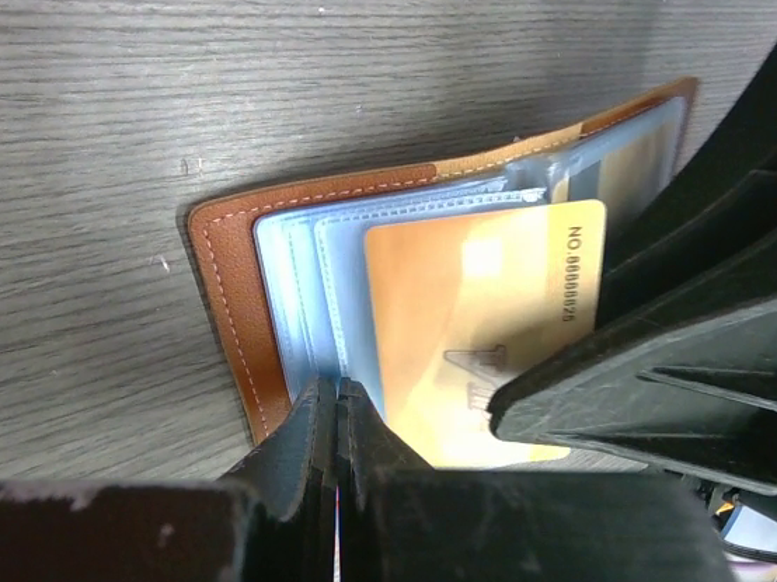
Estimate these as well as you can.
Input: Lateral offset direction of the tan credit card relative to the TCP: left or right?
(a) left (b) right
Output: b
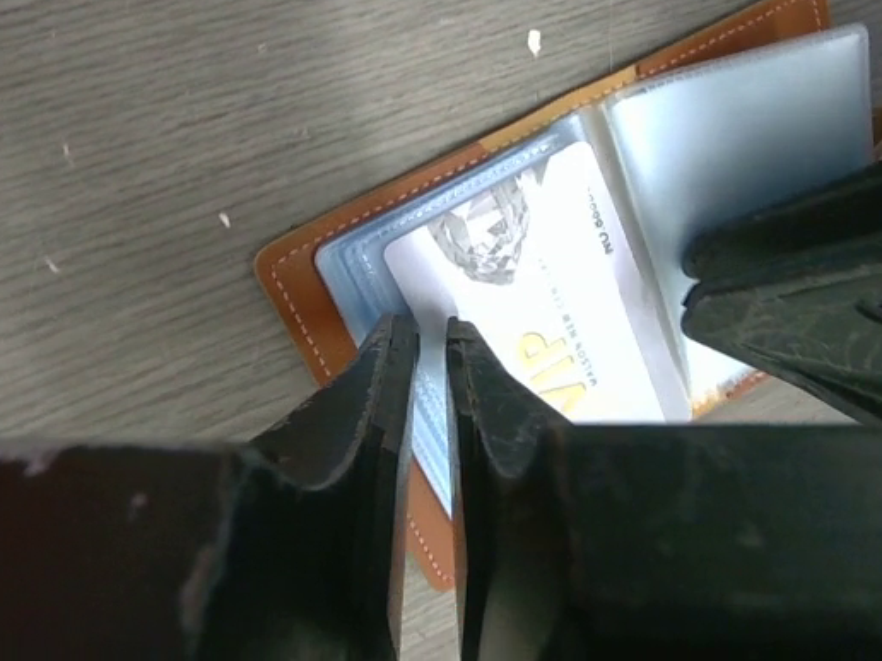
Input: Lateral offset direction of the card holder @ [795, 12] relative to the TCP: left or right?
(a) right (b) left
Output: a
